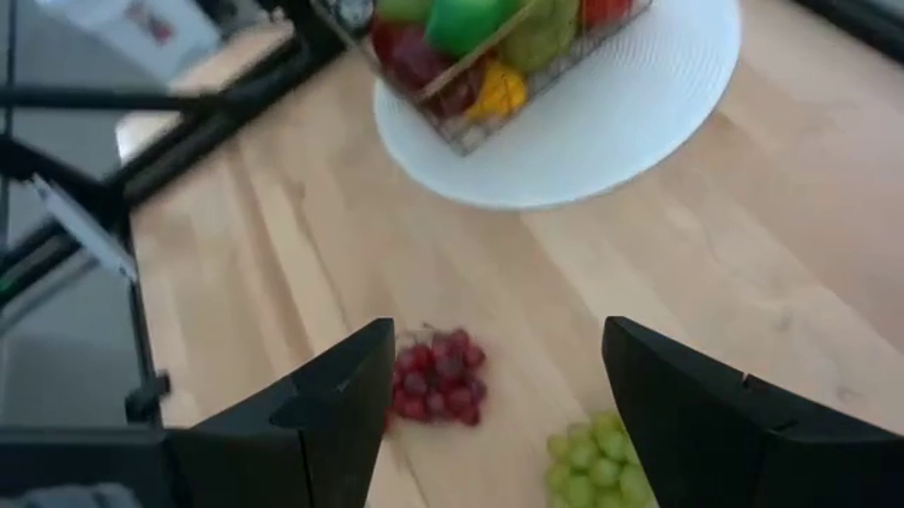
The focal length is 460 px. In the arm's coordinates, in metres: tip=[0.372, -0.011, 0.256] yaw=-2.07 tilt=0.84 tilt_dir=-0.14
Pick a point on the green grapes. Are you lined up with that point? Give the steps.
Green grapes: pixel (591, 455)
Spot straight below the gripper: (596, 413)
Error right in the image ~ -0.005 m
Error up in the image ~ -0.026 m
Image right, in the arm's axes = (cos(yaw), sin(yaw)) = (cos(-2.07), sin(-2.07)) = (-0.479, -0.878)
Image up, in the arm's axes = (-sin(yaw), cos(yaw)) = (0.878, -0.479)
Move = error right * image right + error up * image up = -0.005 * (-0.479, -0.878) + (-0.026) * (0.878, -0.479) = (-0.020, 0.017) m
Target = tip + move = (0.372, -0.011) + (-0.020, 0.017) = (0.352, 0.006) m
Length of the move = sqrt((-0.020)**2 + 0.017**2) = 0.026 m
Lined up (within 0.02 m)? 0.026 >= 0.02, so no
